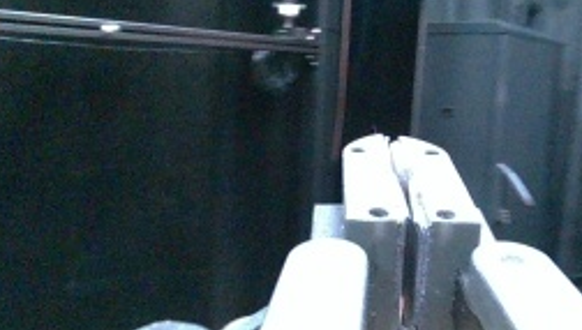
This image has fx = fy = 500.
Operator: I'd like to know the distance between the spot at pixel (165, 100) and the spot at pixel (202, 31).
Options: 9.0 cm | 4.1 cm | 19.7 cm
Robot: 19.7 cm
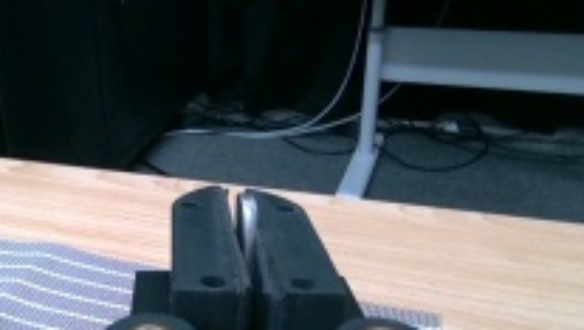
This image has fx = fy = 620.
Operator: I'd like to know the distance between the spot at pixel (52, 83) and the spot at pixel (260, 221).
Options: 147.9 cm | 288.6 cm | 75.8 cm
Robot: 147.9 cm
